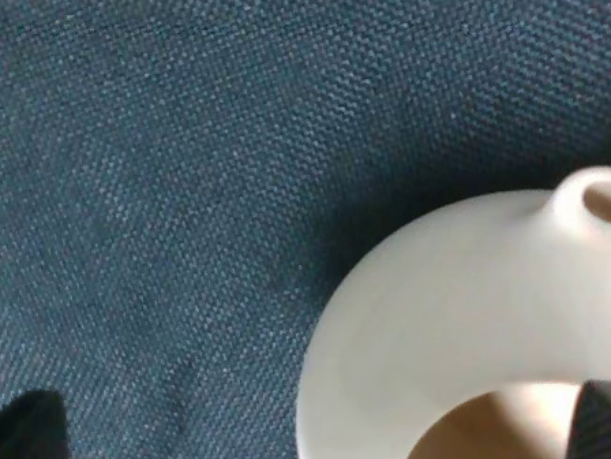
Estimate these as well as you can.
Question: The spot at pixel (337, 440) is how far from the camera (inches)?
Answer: Around 6 in.

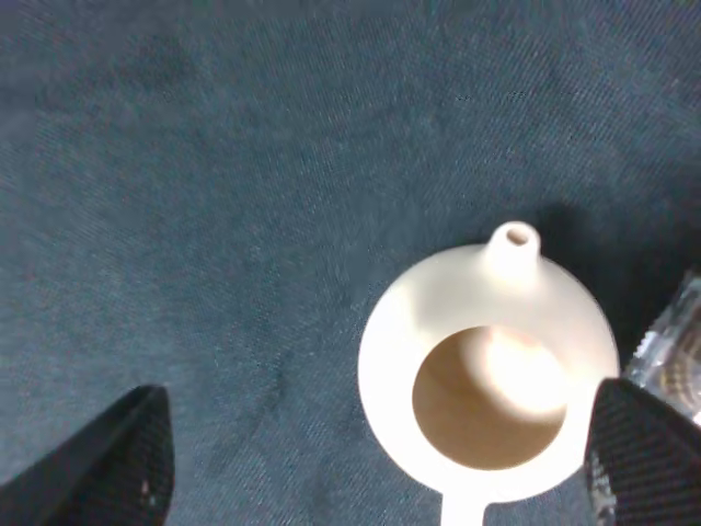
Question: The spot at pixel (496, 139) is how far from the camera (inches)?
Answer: Around 10 in.

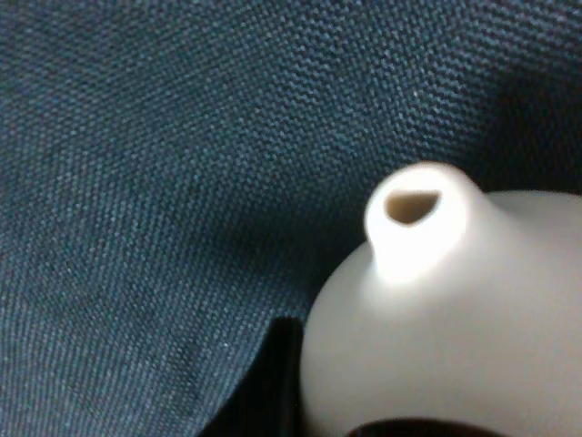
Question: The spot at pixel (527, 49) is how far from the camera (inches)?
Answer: Around 4 in.

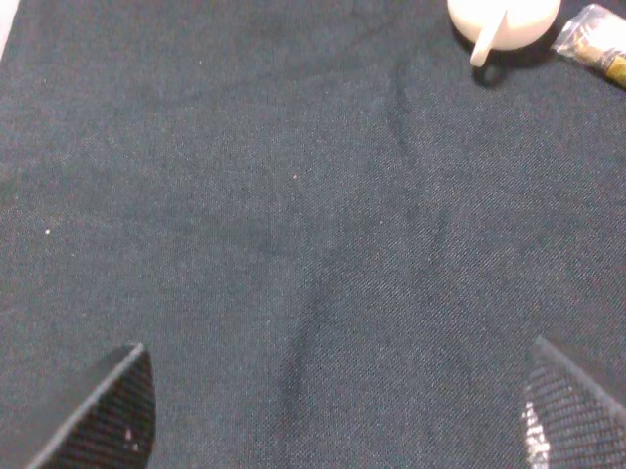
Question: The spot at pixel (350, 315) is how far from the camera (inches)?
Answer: Around 14 in.

